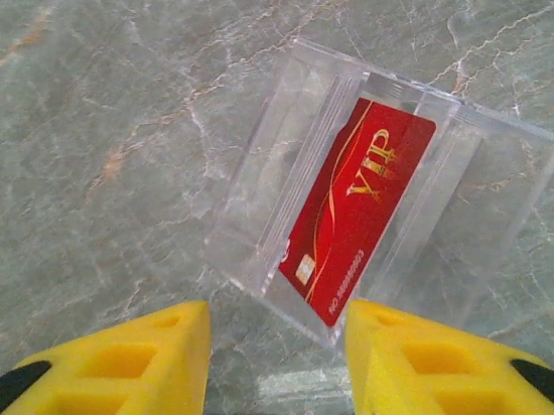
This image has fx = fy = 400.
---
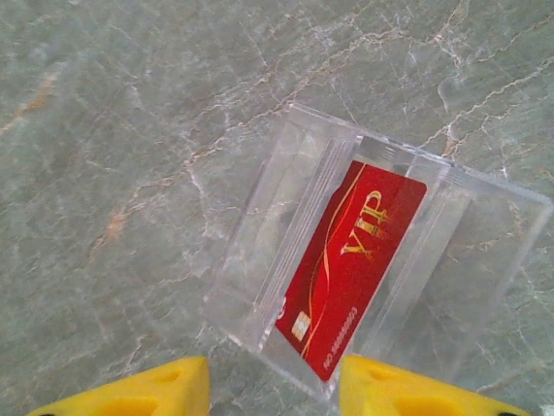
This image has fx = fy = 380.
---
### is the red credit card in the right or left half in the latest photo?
right

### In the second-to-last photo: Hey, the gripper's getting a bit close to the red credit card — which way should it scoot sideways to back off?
left

